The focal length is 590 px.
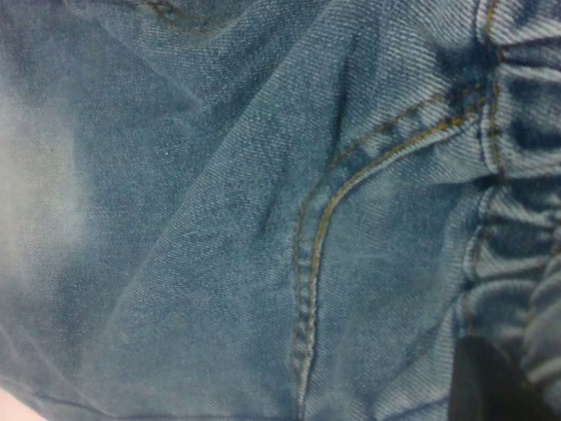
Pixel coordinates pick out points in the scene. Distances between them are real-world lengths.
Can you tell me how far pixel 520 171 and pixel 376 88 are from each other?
38mm

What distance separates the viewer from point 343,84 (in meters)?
0.15

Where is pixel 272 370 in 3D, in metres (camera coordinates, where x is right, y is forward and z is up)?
(-0.002, 0.189, -0.051)

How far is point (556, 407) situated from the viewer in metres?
0.11

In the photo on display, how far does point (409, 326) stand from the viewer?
15.7 cm

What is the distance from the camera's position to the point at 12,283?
0.27m

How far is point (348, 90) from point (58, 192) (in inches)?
6.05

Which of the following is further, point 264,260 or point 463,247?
point 264,260

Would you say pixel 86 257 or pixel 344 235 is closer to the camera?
pixel 344 235

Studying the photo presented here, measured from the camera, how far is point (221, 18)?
17.5 centimetres

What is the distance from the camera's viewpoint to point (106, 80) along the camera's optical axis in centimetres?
22.1

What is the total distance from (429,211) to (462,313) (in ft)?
0.09

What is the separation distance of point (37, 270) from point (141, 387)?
3.12 inches

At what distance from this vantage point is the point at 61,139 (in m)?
0.25

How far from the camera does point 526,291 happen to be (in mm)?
129

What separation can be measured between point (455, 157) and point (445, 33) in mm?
27

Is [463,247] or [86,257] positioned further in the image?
[86,257]

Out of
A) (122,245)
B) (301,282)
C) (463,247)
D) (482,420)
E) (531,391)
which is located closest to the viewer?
(482,420)

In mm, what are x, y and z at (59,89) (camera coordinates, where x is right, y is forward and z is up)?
(-90, 245, 49)

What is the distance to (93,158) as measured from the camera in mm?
233

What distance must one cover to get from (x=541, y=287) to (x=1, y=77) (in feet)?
0.81

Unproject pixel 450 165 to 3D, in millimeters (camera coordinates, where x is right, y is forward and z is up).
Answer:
(39, 137, 10)

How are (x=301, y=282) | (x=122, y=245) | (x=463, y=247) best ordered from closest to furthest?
1. (x=463, y=247)
2. (x=301, y=282)
3. (x=122, y=245)
